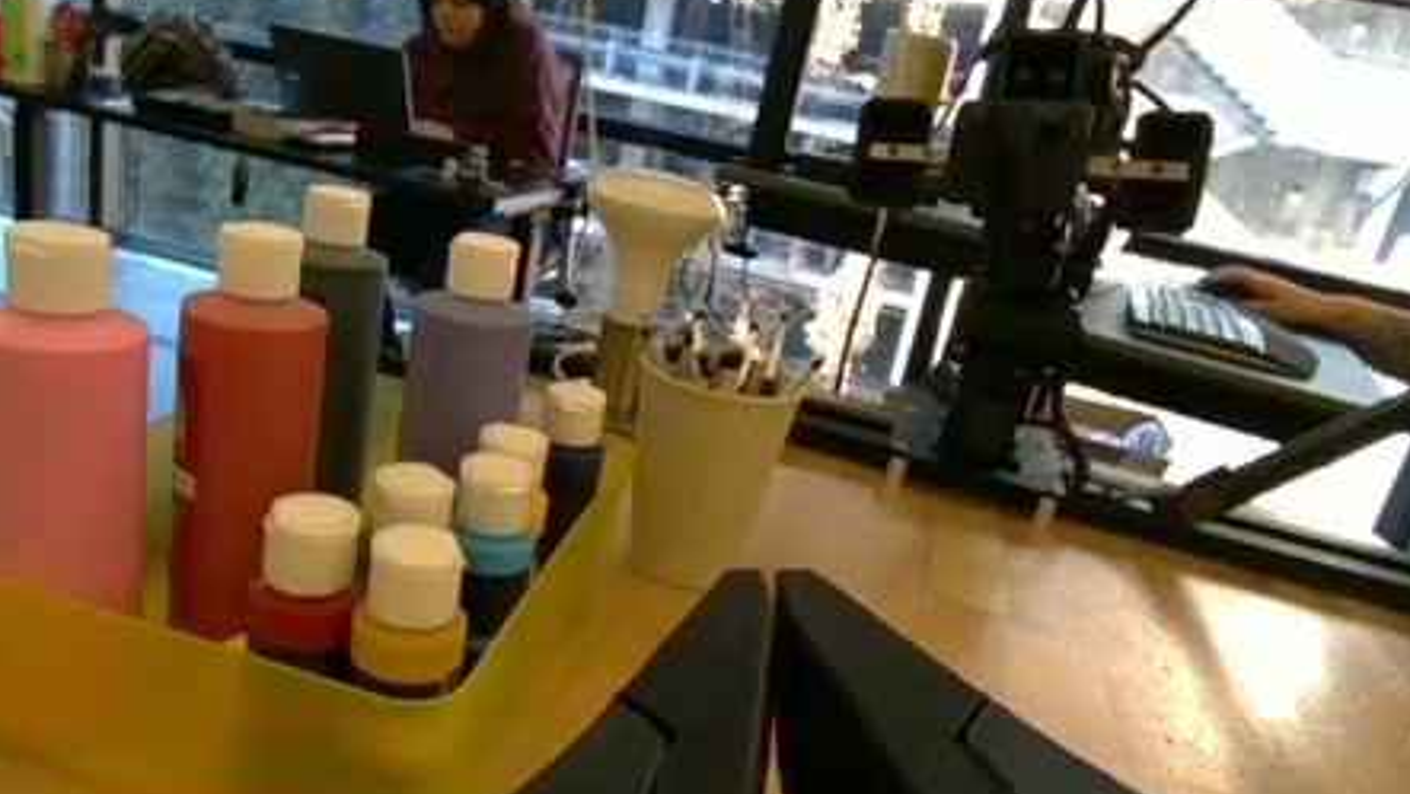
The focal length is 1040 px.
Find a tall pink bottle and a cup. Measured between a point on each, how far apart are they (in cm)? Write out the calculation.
Tall pink bottle: pixel (52, 345), depth ≈ 28.9 cm
Cup: pixel (709, 435), depth ≈ 49.1 cm
Gap in the image plane ≈ 19.5 cm
Depth gap = 49.1 - 28.9 = 20.2 cm
Distance = √(gap in the image plane² + depth gap²) = √(19.5² + 20.2²) = 28.1 cm
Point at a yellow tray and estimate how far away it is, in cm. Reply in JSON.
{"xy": [122, 699], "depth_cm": 30.8}
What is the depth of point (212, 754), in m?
0.309
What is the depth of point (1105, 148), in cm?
61.3
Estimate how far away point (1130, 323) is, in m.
1.141
